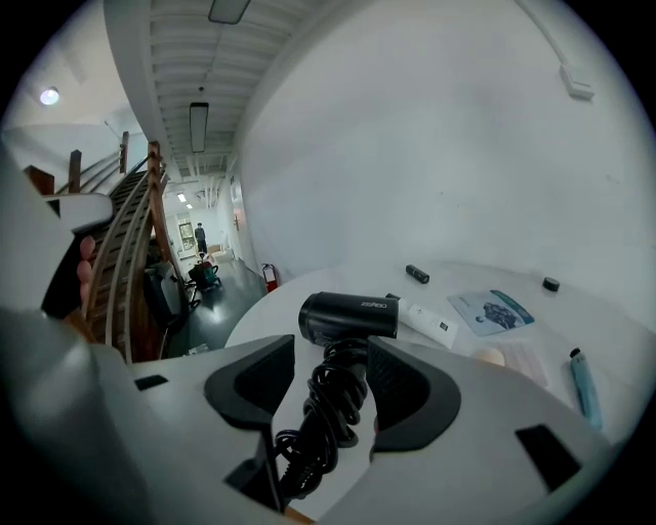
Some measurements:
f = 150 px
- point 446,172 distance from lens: 14.4 in
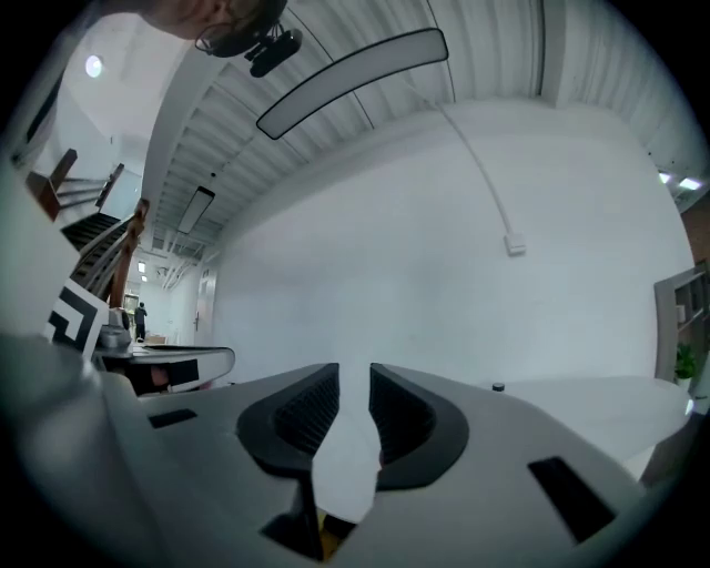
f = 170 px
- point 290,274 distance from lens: 47.9 in
